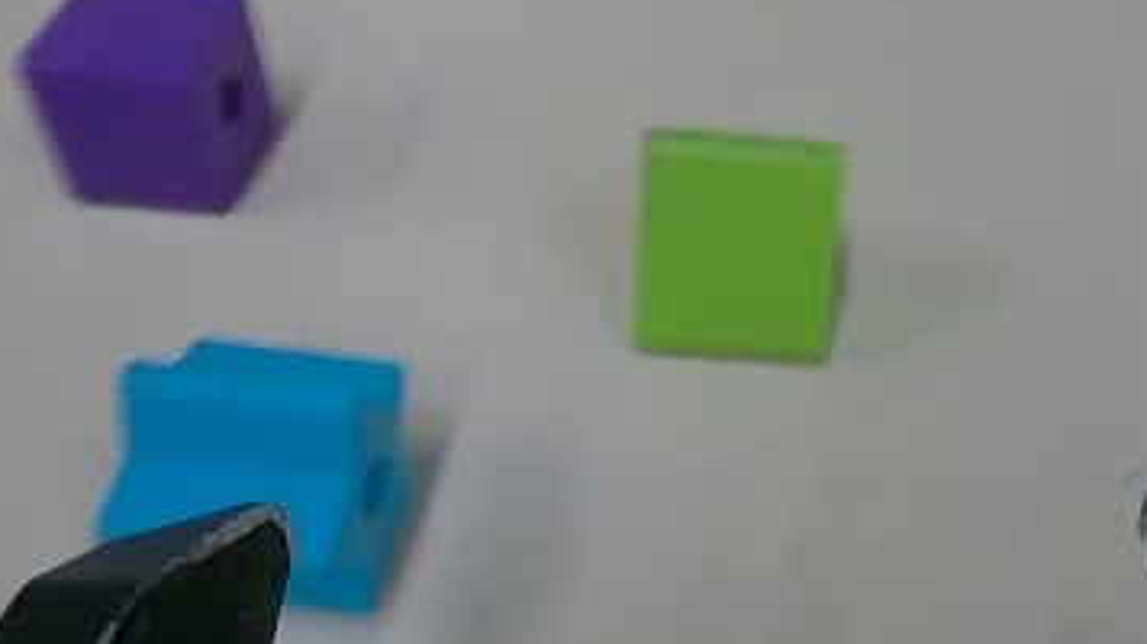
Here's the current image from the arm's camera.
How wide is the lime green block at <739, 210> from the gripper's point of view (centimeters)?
2.8cm
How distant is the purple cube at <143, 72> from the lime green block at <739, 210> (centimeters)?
9.8cm
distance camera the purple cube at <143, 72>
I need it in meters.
0.199m
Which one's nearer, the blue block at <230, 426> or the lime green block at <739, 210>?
the blue block
